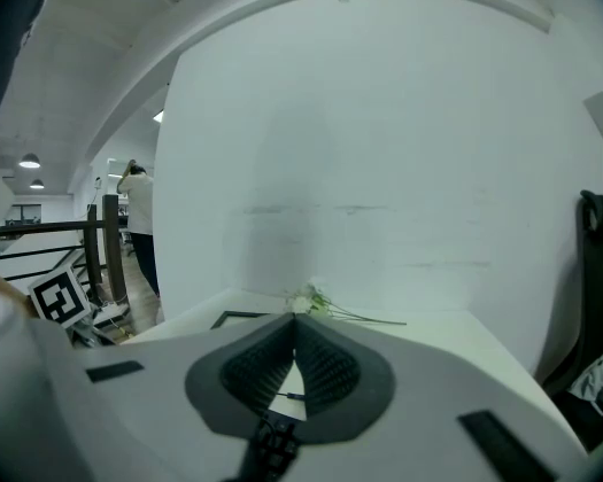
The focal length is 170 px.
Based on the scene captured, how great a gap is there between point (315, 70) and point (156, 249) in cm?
111.7

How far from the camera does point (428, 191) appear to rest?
39.5cm

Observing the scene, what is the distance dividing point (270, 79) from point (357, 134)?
0.407 meters

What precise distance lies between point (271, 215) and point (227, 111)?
47.4cm

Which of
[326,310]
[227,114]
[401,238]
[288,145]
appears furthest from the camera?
[227,114]

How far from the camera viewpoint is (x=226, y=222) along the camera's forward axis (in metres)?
0.605

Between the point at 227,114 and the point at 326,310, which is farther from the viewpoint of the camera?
the point at 227,114

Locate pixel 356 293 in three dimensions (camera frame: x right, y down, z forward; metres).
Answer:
(0.160, 0.154, 0.488)

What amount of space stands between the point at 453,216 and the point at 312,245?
407mm

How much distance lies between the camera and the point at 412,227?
421mm

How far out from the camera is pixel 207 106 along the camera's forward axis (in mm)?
580

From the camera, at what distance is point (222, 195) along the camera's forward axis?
60.0cm

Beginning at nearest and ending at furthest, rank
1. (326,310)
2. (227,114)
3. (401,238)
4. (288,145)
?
(326,310) → (401,238) → (288,145) → (227,114)

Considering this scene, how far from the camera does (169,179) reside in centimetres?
69.5

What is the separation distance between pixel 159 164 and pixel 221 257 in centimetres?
66.0

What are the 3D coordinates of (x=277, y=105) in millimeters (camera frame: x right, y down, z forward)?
(-82, -466, 490)

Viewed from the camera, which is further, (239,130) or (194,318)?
(239,130)

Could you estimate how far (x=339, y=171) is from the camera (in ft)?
1.521

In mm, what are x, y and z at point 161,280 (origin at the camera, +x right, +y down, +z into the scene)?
(-779, 235, 805)

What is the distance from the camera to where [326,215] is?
0.491m

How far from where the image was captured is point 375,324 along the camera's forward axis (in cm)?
40.9

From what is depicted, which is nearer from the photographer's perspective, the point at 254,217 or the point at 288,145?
the point at 288,145

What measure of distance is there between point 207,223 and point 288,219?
1.164ft
